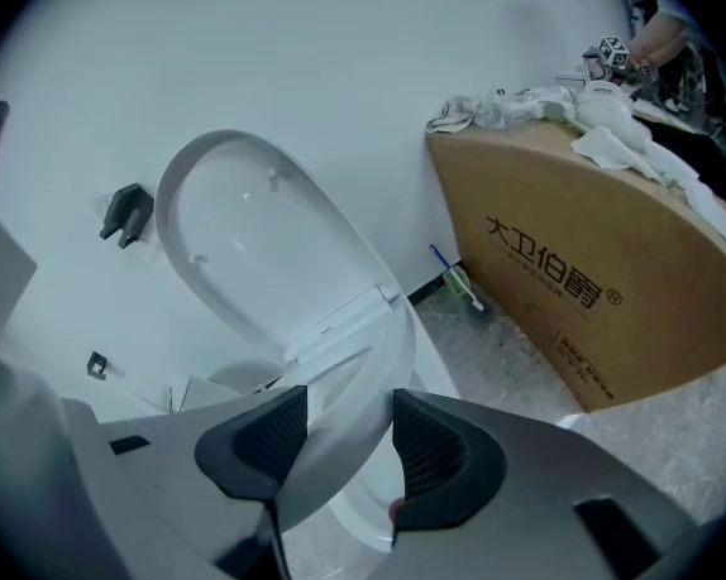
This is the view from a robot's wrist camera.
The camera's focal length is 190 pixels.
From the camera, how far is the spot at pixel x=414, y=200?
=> 60.6 cm.
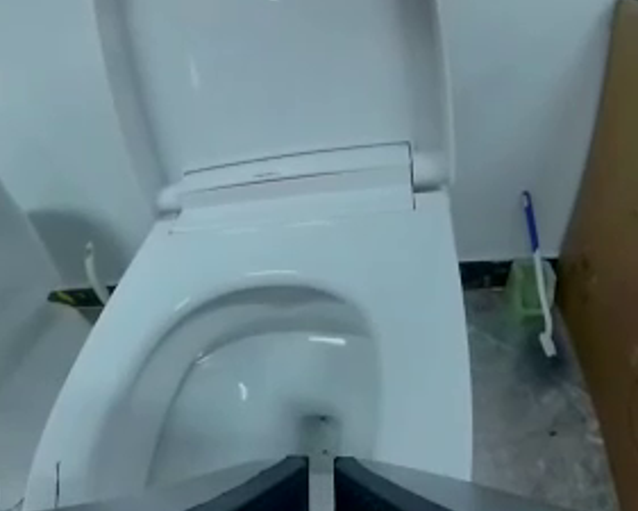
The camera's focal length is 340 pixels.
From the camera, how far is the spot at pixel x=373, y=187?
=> 38.2 cm.
